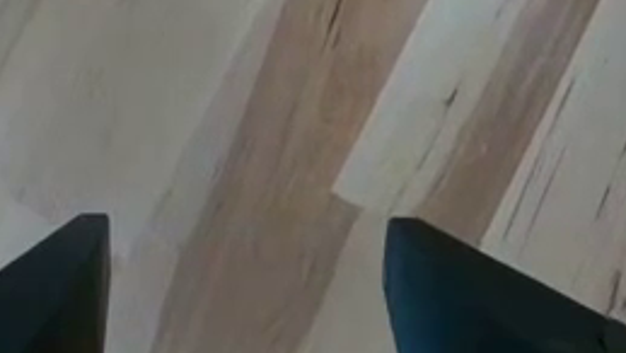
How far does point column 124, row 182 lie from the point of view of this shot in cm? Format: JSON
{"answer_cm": 23.6}
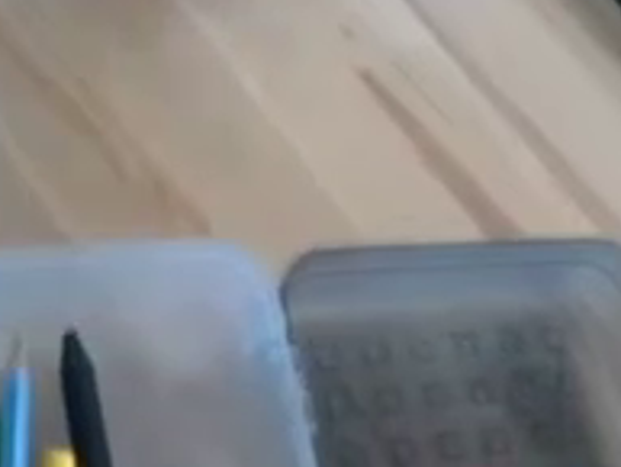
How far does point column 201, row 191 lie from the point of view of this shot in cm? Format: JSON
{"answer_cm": 35.4}
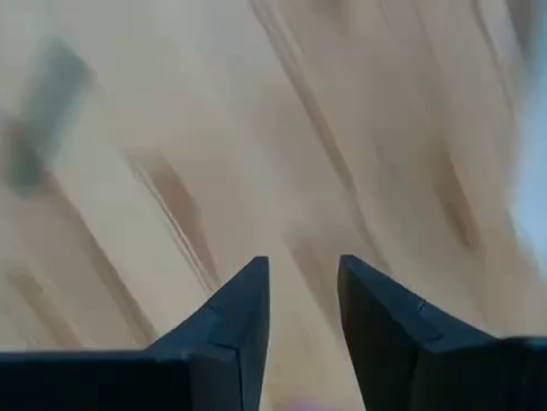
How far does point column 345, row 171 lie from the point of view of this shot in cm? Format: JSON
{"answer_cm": 17.7}
